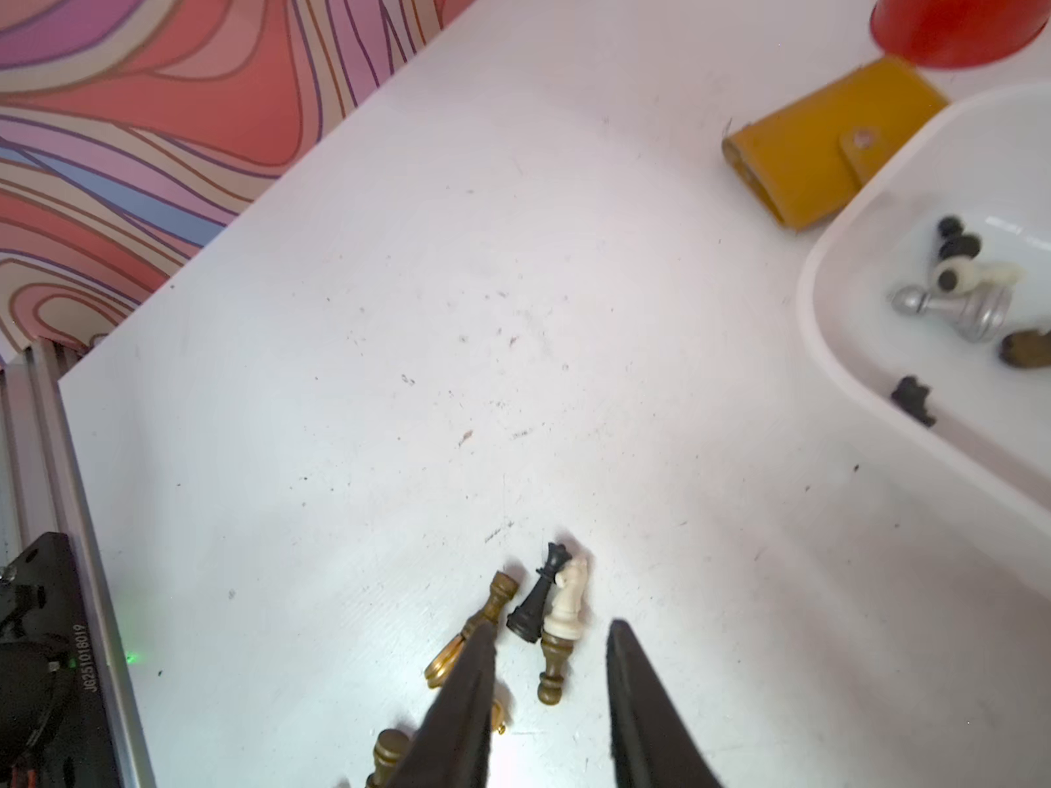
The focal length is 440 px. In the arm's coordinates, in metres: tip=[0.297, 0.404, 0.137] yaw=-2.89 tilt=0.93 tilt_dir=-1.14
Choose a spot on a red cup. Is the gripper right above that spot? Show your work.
Red cup: at (944, 34)
Spot straight below the gripper: (615, 631)
Gap right in the picture: about 0.218 m
Gap up in the picture: about 0.303 m
Picture right, in the arm's axes = (cos(yaw), sin(yaw)) = (cos(-2.89), sin(-2.89)) = (-0.969, -0.249)
Picture up, in the arm's axes = (-sin(yaw), cos(yaw)) = (0.249, -0.969)
Move = gap right * picture right + gap up * picture up = 0.218 * (-0.969, -0.249) + 0.303 * (0.249, -0.969) = (-0.136, -0.348) m
Target = tip + move = (0.297, 0.404) + (-0.136, -0.348) = (0.161, 0.056) m
Distance to move = sqrt((-0.136)^2 + (-0.348)^2) = 0.374 m
Lined up (within 0.02 m)? 0.374 >= 0.02, so no
